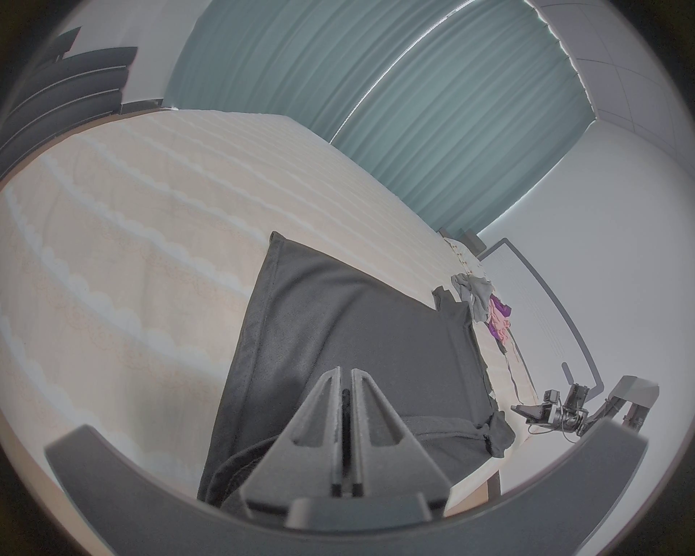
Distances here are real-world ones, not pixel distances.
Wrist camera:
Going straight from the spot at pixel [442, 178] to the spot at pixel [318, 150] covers 1.262 meters.
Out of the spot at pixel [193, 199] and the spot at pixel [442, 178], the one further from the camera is the spot at pixel [442, 178].
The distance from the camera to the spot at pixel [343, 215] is 0.421 meters.
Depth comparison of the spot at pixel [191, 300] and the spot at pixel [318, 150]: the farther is the spot at pixel [318, 150].
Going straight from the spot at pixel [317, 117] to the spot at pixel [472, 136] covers 1.256 meters.
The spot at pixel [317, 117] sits 1.156 meters from the camera.
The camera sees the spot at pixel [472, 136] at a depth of 1.133 meters.
